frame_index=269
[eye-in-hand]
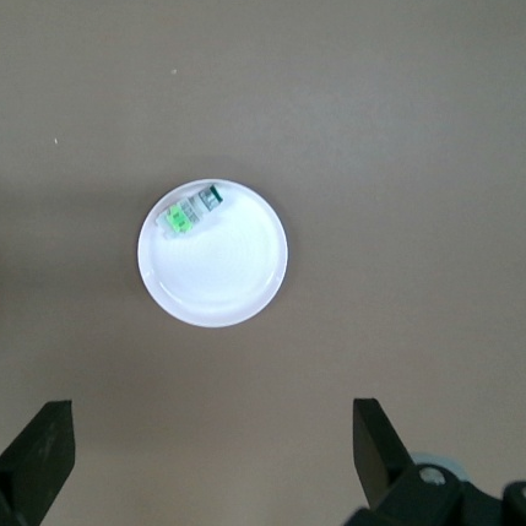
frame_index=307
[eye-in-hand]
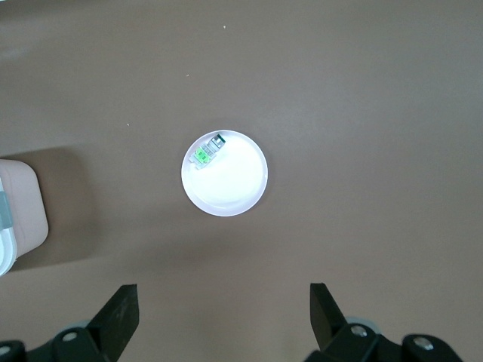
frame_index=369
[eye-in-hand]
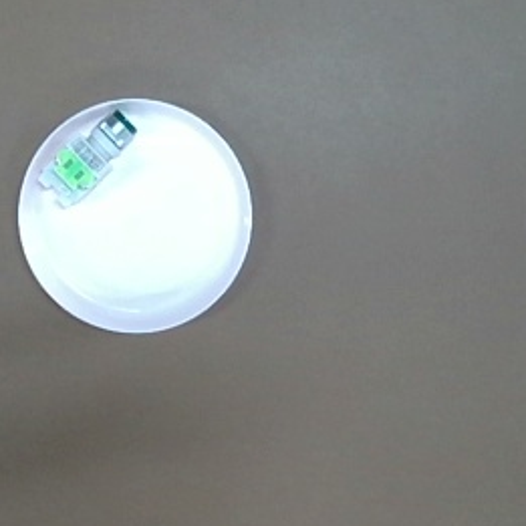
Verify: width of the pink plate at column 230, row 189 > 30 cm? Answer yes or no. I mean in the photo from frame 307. no
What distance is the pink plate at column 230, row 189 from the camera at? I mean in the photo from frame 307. The camera is 64.3 cm from the pink plate at column 230, row 189.
